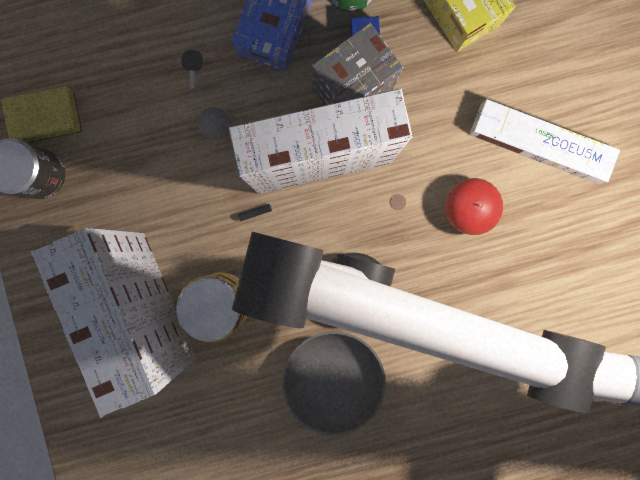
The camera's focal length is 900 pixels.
Could you estimate how far the spot at (432, 278) is from the camera? (in cm) A rough figure will do. Tell me briefly.

About 118 cm.

Could you estimate how far the spot at (54, 357) is from the camera? (in cm) A rough figure will do. Answer in a sentence.

It's roughly 118 cm from the lens.

Find the depth of the box at (114, 314). (in cm) A rough figure will do. Answer in a sentence.

The camera is 88 cm from the box at (114, 314).

Find the depth of the can at (29, 170). (in cm) A rough figure will do. Tell me briefly.

106 cm, roughly.

Please report the distance between the lens and the spot at (541, 45). (in cm) A rough figure will do. Tell me briefly.

118 cm or so.

Any idea how far the box at (114, 314) is from the can at (29, 170)? (in cm) A rough figure will do. Tell me briefly.

About 27 cm.

Tell me if the spot at (30, 27) is nearer to the camera than 90 cm.

No.

What is the distance between the camera and the spot at (47, 125)? (in cm) A rough figure will do. Answer in a sentence.

The camera is 114 cm from the spot at (47, 125).

